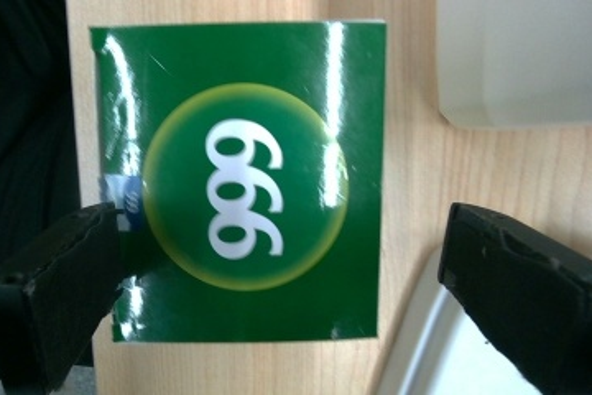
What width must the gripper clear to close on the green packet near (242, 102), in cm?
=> 7.4 centimetres
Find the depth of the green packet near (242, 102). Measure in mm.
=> 91 millimetres
